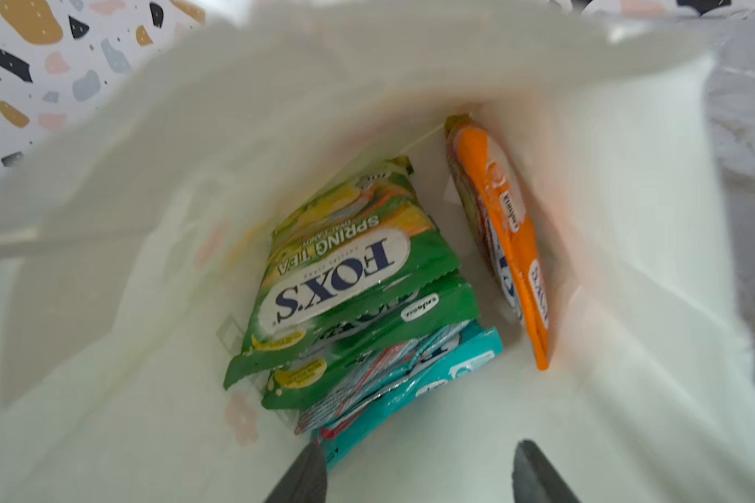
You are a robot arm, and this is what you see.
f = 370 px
[request] Starting at the orange packet at (505,243) in the picture, which direction, left or right, leads horizontally to the snacks at (346,277)?
[A] right
[B] left
[reply] [B]
[request] Suppose a calibration error shifted a marker from the orange packet at (505,243) to the snacks at (346,277). In which direction is the shift, right or left?
[A] right
[B] left
[reply] [B]
